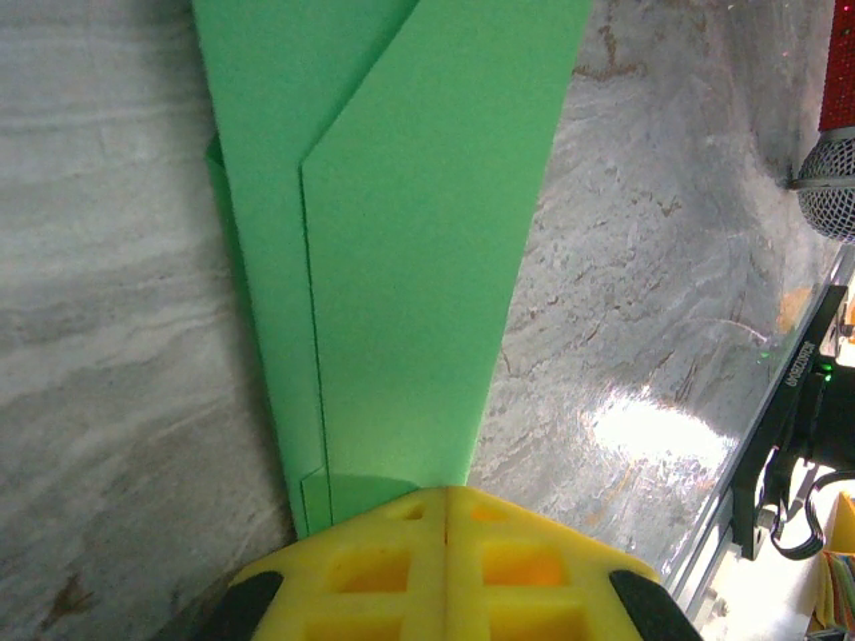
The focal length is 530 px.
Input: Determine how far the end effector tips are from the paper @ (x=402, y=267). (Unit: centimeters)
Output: About 4.7 centimeters from the paper @ (x=402, y=267).
